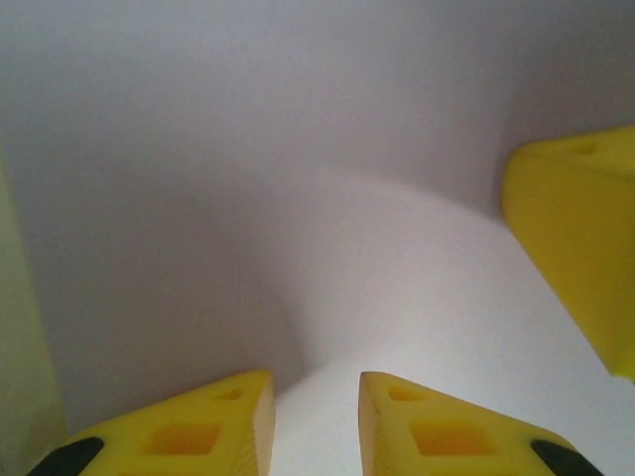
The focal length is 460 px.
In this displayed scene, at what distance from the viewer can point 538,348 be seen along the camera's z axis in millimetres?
165

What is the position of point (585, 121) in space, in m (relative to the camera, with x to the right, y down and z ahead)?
(0.075, -0.033, 0.127)

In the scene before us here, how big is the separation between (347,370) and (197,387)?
0.124ft

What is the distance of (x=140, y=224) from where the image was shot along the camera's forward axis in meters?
0.07

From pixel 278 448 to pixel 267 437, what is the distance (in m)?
0.01

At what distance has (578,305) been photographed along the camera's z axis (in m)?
0.07

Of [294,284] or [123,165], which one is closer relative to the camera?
[123,165]

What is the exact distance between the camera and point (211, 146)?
8.0cm

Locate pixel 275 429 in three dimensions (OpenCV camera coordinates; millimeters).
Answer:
(-9, 41, 99)

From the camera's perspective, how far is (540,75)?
12.3 cm

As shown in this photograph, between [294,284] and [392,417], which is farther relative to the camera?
[294,284]

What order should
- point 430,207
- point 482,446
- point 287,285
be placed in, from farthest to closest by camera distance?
point 430,207 → point 287,285 → point 482,446

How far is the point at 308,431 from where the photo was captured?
105 mm

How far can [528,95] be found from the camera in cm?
12.5

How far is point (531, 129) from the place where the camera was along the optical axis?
0.417 ft

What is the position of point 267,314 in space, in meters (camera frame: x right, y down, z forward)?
(-0.010, 0.015, 0.093)

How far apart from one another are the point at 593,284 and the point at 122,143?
0.07 meters

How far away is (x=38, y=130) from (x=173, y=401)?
48mm

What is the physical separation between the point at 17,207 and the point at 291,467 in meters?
0.08

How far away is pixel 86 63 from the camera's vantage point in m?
0.07

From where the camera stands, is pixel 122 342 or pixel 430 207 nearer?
pixel 122 342

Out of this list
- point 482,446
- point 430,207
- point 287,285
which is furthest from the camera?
point 430,207
